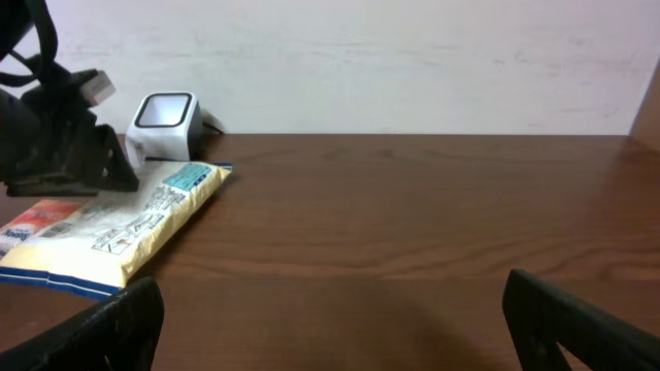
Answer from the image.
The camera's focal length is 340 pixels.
Can you tell me which way the gripper should slide sideways to line up with the long white snack bag at <80, 258>?
left
Please indicate whether the red-orange packet is to the left or right of the robot's gripper in the image.
left
would the gripper's fingertips end up short of the red-orange packet after going 10 centimetres forward? Reply YES or NO.
YES
